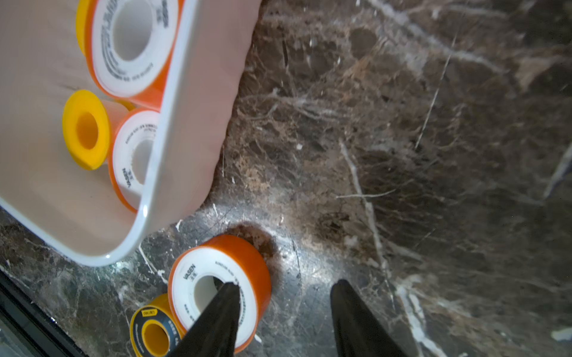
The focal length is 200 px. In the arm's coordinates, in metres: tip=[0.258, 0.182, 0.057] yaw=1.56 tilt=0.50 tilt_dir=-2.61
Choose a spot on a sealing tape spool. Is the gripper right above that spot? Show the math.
Sealing tape spool: pixel (227, 259)
Where the gripper would land: (304, 251)
Gap right in the image ≈ -0.047 m
Gap up in the image ≈ -0.001 m
Image right, in the arm's axes = (cos(yaw), sin(yaw)) = (cos(1.56), sin(1.56)) = (0.011, 1.000)
Image up, in the arm's axes = (-sin(yaw), cos(yaw)) = (-1.000, 0.011)
Move = gap right × image right + gap up × image up = -0.047 × (0.011, 1.000) + (-0.001) × (-1.000, 0.011) = (0.000, -0.047) m
Target = tip + move = (0.258, 0.182) + (0.000, -0.047) = (0.258, 0.135) m
Length of the move = √(0.000² + (-0.047)²) = 0.047 m
Lined up (within 0.02 m)? 0.047 ≥ 0.02, so no
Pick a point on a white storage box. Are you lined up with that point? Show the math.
White storage box: pixel (60, 198)
Where the gripper would land: (304, 251)
Gap right in the image ≈ -0.169 m
Gap up in the image ≈ 0.032 m
Image right, in the arm's axes = (cos(yaw), sin(yaw)) = (cos(1.56), sin(1.56)) = (0.011, 1.000)
Image up, in the arm's axes = (-sin(yaw), cos(yaw)) = (-1.000, 0.011)
Move = gap right × image right + gap up × image up = -0.169 × (0.011, 1.000) + 0.032 × (-1.000, 0.011) = (-0.034, -0.169) m
Target = tip + move = (0.258, 0.182) + (-0.034, -0.169) = (0.224, 0.013) m
Length of the move = √((-0.034)² + (-0.169)²) = 0.172 m
Lined up (within 0.02 m)? 0.172 ≥ 0.02, so no
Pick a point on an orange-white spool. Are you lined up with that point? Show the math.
Orange-white spool: pixel (130, 29)
Where the gripper would land: (304, 251)
Gap right in the image ≈ -0.094 m
Gap up in the image ≈ 0.128 m
Image right, in the arm's axes = (cos(yaw), sin(yaw)) = (cos(1.56), sin(1.56)) = (0.011, 1.000)
Image up, in the arm's axes = (-sin(yaw), cos(yaw)) = (-1.000, 0.011)
Move = gap right × image right + gap up × image up = -0.094 × (0.011, 1.000) + 0.128 × (-1.000, 0.011) = (-0.129, -0.093) m
Target = tip + move = (0.258, 0.182) + (-0.129, -0.093) = (0.129, 0.089) m
Length of the move = √((-0.129)² + (-0.093)²) = 0.159 m
Lined up (within 0.02 m)? 0.159 ≥ 0.02, so no
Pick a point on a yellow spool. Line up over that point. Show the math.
Yellow spool: pixel (92, 117)
Where the gripper would land: (304, 251)
Gap right in the image ≈ -0.171 m
Gap up in the image ≈ 0.092 m
Image right, in the arm's axes = (cos(yaw), sin(yaw)) = (cos(1.56), sin(1.56)) = (0.011, 1.000)
Image up, in the arm's axes = (-sin(yaw), cos(yaw)) = (-1.000, 0.011)
Move = gap right × image right + gap up × image up = -0.171 × (0.011, 1.000) + 0.092 × (-1.000, 0.011) = (-0.094, -0.170) m
Target = tip + move = (0.258, 0.182) + (-0.094, -0.170) = (0.164, 0.012) m
Length of the move = √((-0.094)² + (-0.170)²) = 0.194 m
Lined up to begin with (within 0.02 m)? 0.194 ≥ 0.02, so no
